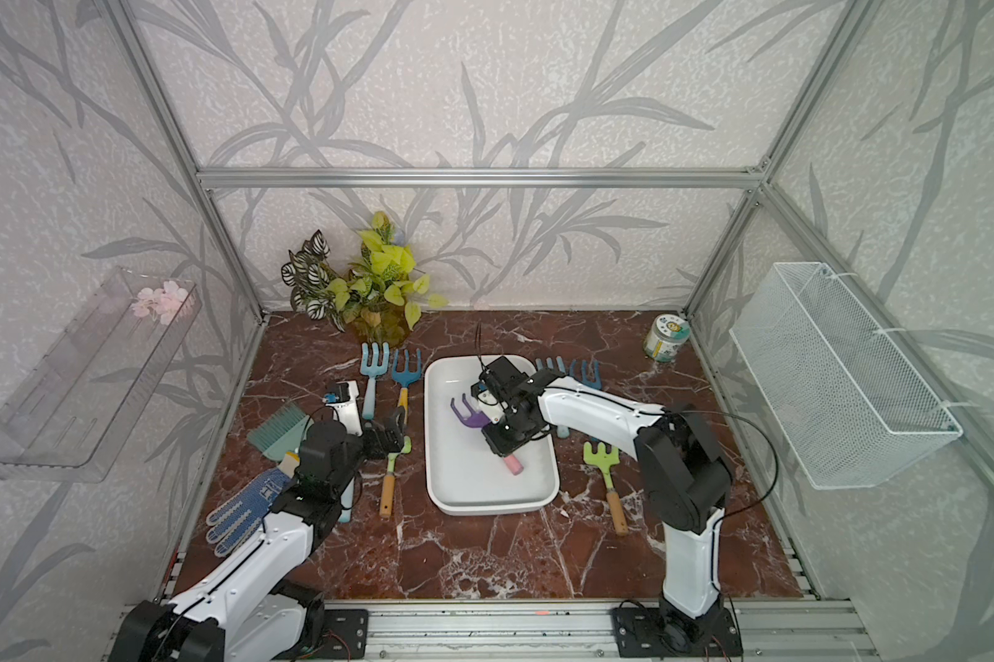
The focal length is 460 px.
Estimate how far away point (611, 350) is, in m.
1.152
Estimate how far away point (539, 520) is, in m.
0.878
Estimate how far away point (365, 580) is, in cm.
80.7
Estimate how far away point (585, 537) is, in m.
0.857
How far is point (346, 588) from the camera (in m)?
0.799
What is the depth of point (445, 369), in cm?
102.2
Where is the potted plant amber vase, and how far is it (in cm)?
(375, 295), 102.2 cm
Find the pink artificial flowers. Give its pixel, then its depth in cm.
(164, 303), 78.1 cm
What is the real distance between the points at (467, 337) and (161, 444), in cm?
70.2
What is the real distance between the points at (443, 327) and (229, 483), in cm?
60.4
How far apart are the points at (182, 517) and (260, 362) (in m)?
0.375
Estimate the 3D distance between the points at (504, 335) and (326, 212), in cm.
52.3
